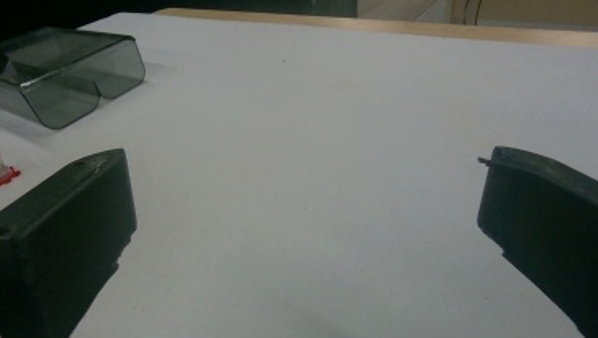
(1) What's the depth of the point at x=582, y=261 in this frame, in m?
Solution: 0.068 m
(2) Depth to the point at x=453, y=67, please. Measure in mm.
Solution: 324 mm
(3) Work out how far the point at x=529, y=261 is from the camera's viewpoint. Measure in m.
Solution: 0.080 m
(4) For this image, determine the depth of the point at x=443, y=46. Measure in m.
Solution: 0.363 m
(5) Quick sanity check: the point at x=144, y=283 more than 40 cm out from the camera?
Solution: Nope
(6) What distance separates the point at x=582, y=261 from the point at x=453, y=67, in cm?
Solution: 29.2 cm
